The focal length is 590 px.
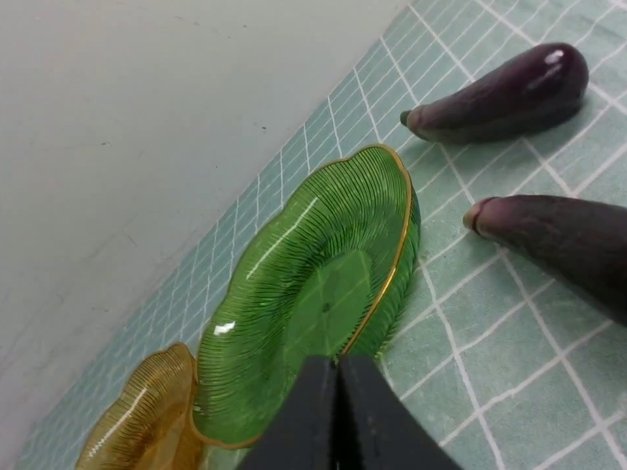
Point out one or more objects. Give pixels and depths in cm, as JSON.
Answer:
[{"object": "eggplants", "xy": [599, 261], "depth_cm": 23.2}, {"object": "green plate", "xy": [311, 215], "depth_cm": 52.9}]

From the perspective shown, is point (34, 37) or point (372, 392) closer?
point (372, 392)

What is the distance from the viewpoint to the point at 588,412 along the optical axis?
9.61 inches

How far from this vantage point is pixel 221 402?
1.508ft

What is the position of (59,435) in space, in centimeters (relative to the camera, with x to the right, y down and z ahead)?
(-39.3, 31.1, 91.8)

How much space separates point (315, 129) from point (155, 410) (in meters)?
0.380

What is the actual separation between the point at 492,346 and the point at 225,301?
0.289 meters

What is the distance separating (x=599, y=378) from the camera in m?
0.248

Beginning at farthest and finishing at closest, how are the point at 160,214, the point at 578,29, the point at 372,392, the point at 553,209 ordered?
the point at 160,214
the point at 578,29
the point at 553,209
the point at 372,392

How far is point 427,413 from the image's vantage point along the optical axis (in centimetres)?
31.6

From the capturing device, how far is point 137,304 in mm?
947

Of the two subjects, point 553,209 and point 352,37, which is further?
point 352,37

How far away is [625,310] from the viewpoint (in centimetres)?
22.3

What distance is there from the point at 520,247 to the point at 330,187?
0.255 metres

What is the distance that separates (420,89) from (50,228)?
0.578m

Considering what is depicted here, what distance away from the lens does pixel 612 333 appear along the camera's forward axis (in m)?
0.255

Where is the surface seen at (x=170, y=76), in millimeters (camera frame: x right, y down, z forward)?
(-179, -198, 747)

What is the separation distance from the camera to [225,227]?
0.817 meters
